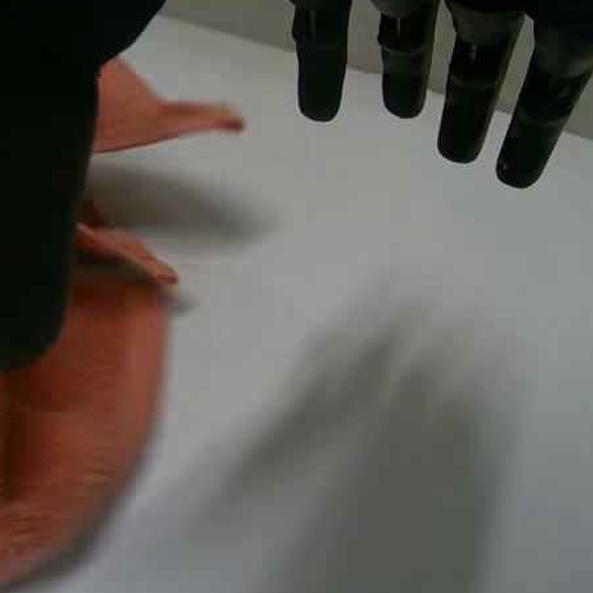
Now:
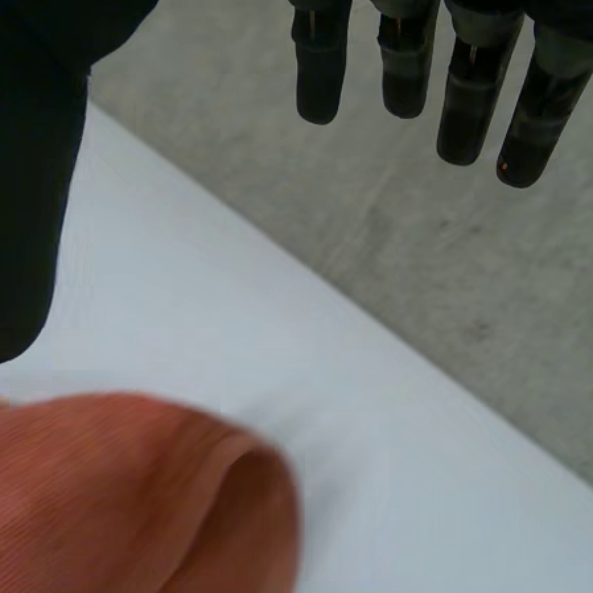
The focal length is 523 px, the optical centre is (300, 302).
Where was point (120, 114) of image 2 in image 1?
[182, 12]
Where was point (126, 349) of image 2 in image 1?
[261, 163]
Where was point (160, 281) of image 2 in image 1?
[269, 117]
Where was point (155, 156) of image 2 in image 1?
[225, 36]
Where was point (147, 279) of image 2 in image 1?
[258, 117]
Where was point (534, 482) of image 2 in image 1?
out of view
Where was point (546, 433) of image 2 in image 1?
out of view
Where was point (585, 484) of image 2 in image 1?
out of view
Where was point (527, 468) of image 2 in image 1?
out of view
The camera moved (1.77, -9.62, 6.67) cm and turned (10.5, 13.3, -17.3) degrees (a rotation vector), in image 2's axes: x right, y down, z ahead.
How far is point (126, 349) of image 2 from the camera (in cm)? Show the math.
Same point in image 1: (261, 163)
Lens distortion: small
Without the rotation = (261, 163) rotated by (-10.5, -13.3, 17.3) degrees = (169, 234)
Shift in y = 234 - 349 = -115 px
Pixels from centre = 234 - 302 = -68 px
Depth = (focal length * move down - pixels from centre * move ahead) / shift = (523 * (-9.62) - (-68) * 6.67) / (-115) = (-5031.26 - (-453.56)) / (-115) = -4577.7 / (-115) = 39.8 cm
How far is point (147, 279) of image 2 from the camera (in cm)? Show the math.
Same point in image 1: (258, 117)
Lens distortion: small
Without the rotation = (258, 117) rotated by (-10.5, -13.3, 17.3) degrees = (181, 192)
Shift in y = 192 - 279 = -87 px
Pixels from centre = 192 - 302 = -110 px
Depth = (focal length * move down - pixels from centre * move ahead) / shift = (523 * (-9.62) - (-110) * 6.67) / (-87) = (-5031.26 - (-733.7)) / (-87) = -4297.56 / (-87) = 49.4 cm
